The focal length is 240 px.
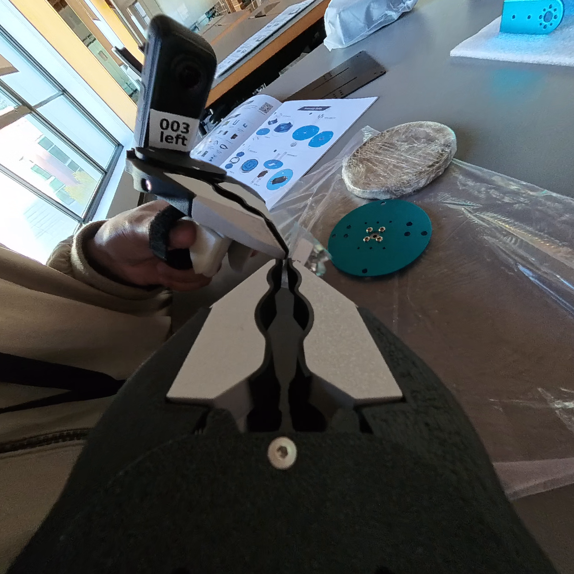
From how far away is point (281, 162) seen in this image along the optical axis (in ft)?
1.129

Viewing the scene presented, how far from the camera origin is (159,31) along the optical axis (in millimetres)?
154

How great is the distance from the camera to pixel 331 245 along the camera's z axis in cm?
21.4

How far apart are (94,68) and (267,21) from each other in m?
3.834

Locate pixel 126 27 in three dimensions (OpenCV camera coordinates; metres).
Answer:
(-2.810, -4.539, 4.219)

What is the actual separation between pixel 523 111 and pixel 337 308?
0.257 m

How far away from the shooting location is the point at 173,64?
0.549ft

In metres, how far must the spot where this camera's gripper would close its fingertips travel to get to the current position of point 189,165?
0.117

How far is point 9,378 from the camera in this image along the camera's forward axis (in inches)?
6.52

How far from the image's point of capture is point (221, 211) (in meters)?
0.143

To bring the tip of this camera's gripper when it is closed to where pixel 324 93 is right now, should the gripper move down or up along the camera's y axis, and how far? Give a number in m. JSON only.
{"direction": "up", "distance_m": 0.306}

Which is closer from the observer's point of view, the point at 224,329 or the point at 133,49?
the point at 224,329

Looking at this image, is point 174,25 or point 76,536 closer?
point 76,536

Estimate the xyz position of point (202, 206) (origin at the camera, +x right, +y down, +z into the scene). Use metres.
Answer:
(-0.051, -0.048, 0.144)

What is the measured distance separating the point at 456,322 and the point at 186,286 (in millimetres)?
218

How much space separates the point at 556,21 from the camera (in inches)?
8.57

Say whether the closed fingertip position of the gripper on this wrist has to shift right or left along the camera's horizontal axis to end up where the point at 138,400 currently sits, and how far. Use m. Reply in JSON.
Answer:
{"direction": "left", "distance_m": 0.038}

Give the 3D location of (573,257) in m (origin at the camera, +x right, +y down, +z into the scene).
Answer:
(0.159, -0.017, 0.134)

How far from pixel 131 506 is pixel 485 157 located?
0.280m

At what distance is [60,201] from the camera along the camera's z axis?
7.548 ft

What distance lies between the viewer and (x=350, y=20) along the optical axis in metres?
0.428

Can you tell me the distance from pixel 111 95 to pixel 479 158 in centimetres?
506.5

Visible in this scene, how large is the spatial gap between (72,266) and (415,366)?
31.4 cm

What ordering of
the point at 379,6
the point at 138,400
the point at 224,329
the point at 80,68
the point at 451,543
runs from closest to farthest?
the point at 451,543 < the point at 138,400 < the point at 224,329 < the point at 379,6 < the point at 80,68

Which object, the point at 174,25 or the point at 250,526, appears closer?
the point at 250,526

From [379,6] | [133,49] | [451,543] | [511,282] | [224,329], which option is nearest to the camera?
[451,543]

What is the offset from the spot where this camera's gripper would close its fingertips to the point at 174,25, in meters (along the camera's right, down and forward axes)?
(-0.073, -0.156, 0.005)
